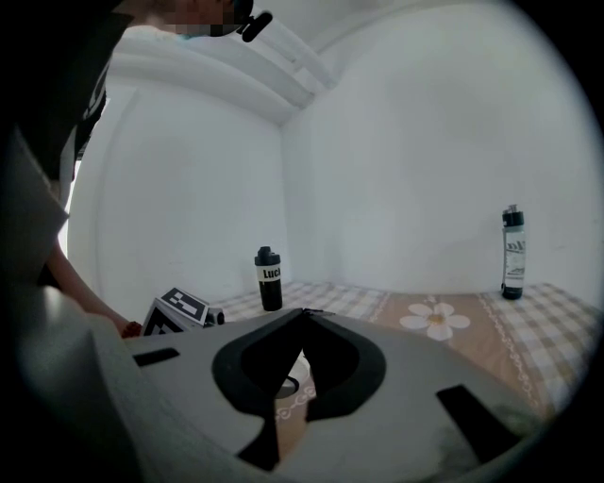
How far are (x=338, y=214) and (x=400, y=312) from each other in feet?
1.502

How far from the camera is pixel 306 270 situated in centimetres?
77.9

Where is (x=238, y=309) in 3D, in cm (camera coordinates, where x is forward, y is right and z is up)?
(45.0, -23.1, -25.8)

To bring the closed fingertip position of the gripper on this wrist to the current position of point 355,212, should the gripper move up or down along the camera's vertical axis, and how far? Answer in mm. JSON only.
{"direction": "up", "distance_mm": 160}

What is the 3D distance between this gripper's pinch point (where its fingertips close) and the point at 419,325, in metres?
0.346

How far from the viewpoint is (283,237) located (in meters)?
0.854

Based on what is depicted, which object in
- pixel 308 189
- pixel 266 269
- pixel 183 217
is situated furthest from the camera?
pixel 308 189

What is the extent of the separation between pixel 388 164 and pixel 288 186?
580mm

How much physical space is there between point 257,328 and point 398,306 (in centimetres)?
45.4

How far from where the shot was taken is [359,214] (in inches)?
22.33

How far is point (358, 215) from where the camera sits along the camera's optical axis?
0.569 meters

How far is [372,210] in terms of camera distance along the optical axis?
0.528 m

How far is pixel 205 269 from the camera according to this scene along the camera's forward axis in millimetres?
532

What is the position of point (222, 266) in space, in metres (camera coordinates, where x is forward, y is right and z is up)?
(0.587, -0.366, -0.130)

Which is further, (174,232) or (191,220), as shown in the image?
(191,220)

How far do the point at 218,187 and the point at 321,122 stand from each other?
0.660 metres

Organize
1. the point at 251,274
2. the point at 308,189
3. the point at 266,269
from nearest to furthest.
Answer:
1. the point at 266,269
2. the point at 251,274
3. the point at 308,189

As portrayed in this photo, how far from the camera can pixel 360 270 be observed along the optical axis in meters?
0.565

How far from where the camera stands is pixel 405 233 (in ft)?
1.463

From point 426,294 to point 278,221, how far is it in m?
0.791

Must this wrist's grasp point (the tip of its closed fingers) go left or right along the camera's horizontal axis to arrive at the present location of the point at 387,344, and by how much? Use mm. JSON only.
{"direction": "right", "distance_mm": 46}

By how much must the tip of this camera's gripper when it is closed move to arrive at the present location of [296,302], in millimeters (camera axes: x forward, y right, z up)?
(387, -15, -184)

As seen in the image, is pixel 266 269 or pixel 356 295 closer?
pixel 266 269

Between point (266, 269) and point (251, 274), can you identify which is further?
point (251, 274)

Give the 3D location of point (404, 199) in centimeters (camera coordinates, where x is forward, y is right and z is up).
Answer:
(44.1, 36.9, 14.0)

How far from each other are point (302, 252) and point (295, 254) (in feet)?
0.183

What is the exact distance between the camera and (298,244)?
0.811 m
